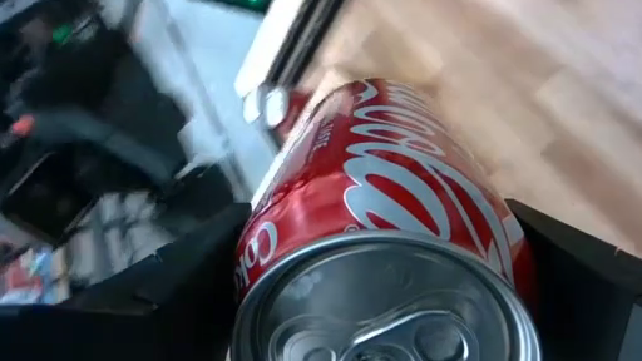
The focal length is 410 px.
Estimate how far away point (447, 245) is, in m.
0.073
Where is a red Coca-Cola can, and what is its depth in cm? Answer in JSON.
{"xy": [385, 266], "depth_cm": 7.4}
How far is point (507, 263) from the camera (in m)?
0.077
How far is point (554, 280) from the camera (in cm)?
7.7
